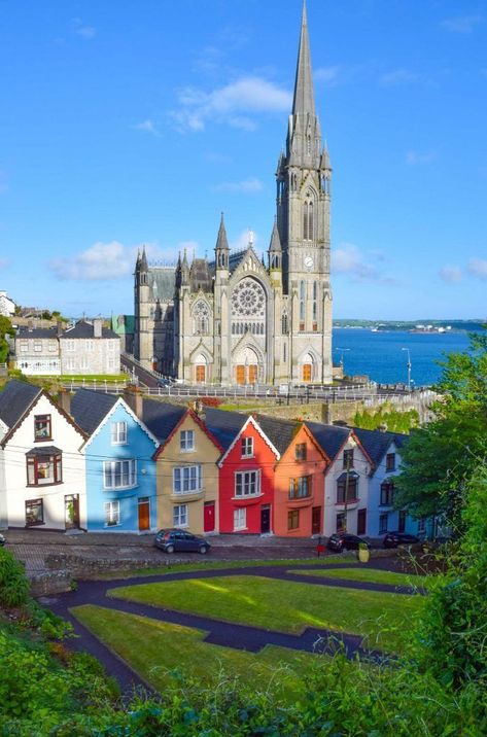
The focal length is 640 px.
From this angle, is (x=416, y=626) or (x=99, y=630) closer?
(x=416, y=626)

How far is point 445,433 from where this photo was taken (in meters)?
32.7

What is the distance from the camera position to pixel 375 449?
152ft

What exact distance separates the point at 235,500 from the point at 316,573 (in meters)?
12.3

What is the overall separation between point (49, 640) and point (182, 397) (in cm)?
5089

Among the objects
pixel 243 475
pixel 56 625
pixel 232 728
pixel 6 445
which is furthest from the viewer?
pixel 243 475

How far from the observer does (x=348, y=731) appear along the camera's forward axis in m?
7.97

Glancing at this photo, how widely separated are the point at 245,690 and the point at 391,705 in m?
2.02

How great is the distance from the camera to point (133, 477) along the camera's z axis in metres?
38.1

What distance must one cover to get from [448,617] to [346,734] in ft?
10.4

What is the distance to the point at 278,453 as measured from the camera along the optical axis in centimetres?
4219

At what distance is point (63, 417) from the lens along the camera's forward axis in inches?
1430

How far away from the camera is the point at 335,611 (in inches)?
914

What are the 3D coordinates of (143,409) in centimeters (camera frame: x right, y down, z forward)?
(-686, 279, 4362)

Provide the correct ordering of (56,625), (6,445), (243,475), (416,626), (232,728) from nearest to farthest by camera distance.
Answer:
1. (232,728)
2. (416,626)
3. (56,625)
4. (6,445)
5. (243,475)

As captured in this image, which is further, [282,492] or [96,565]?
[282,492]

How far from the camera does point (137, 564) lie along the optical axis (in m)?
29.5

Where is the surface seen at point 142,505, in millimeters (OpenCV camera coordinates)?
(-6084, 8288, 38312)

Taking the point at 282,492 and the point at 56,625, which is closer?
the point at 56,625

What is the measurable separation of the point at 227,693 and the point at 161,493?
30.5 metres

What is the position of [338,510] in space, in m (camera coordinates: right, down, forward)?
(6.63, 9.91, 44.47)

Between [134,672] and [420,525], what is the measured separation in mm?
33313

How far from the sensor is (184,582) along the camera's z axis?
87.4 ft
